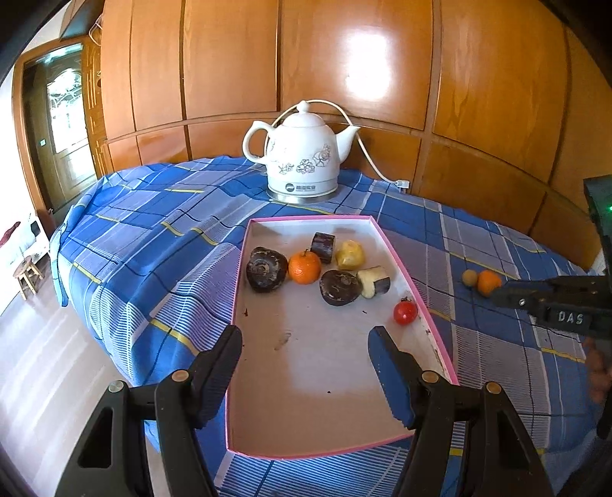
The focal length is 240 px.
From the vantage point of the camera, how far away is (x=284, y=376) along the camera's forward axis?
0.628 feet

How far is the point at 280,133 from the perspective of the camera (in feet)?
1.285

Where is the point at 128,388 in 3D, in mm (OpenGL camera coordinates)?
(-66, -46, -61)

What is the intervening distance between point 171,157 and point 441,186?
0.960m

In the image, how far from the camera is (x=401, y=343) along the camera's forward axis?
217 mm

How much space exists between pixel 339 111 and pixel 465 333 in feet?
1.776

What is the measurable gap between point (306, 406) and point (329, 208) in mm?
344

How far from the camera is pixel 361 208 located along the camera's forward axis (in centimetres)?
44.1

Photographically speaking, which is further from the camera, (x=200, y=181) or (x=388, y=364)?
(x=200, y=181)

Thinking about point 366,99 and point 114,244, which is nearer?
point 114,244

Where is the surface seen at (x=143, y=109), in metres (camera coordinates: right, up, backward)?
(-0.678, 0.664, -0.649)

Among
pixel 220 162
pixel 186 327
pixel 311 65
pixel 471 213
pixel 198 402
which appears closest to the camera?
pixel 198 402

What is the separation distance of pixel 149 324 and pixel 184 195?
0.373 metres

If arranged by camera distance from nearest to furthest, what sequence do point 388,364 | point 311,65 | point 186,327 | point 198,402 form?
point 198,402, point 388,364, point 186,327, point 311,65

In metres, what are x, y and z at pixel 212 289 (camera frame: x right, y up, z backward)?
(-0.106, -0.026, -0.257)

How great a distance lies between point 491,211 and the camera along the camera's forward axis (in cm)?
46.5

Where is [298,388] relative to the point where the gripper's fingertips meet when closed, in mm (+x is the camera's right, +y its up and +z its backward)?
(-4, -70, -53)

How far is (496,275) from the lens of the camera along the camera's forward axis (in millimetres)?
260

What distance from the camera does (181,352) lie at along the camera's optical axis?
0.192 metres

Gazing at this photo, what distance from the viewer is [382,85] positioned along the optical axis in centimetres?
40.2

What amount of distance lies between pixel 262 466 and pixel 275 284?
0.188 meters

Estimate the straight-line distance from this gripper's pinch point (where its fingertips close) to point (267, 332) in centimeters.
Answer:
10.7

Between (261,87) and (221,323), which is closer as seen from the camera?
(221,323)

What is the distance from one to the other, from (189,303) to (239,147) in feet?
1.961

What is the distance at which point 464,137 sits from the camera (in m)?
0.394

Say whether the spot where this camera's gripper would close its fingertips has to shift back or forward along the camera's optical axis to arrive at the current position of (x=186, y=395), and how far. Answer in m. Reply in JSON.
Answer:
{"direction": "back", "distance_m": 0.067}

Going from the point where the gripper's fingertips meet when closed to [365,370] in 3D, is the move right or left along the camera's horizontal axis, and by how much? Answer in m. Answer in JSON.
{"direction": "right", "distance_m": 0.057}
